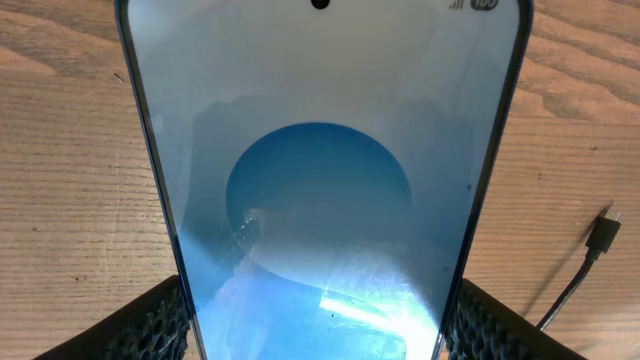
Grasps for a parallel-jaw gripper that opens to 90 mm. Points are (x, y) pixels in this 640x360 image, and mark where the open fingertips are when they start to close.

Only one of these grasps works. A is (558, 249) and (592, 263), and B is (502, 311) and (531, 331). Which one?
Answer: A

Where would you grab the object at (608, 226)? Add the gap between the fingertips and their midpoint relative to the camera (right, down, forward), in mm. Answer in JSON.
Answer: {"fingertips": [[544, 257], [586, 280]], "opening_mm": 49, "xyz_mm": [171, 62, 226]}

